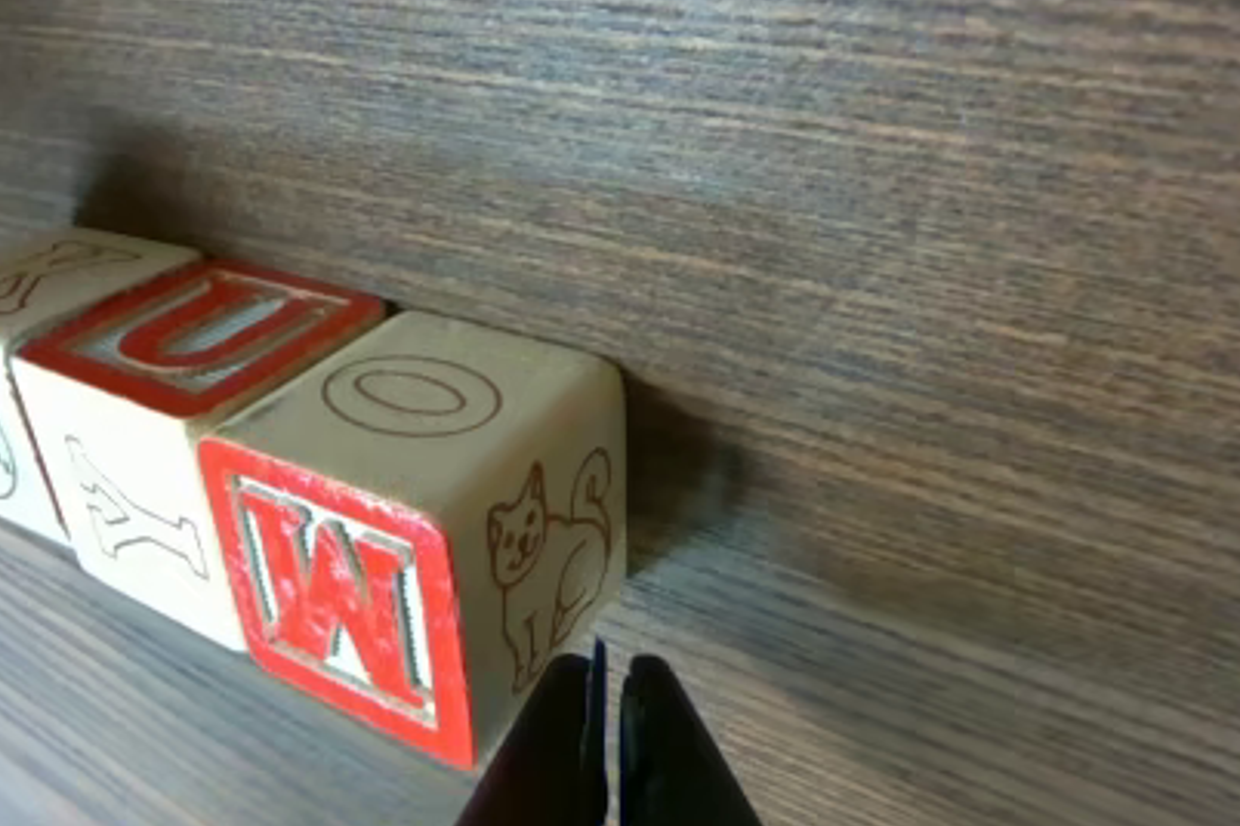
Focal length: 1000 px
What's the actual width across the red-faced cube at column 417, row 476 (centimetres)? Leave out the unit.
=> 4.1
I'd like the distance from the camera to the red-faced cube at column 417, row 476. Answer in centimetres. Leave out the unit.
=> 8.6
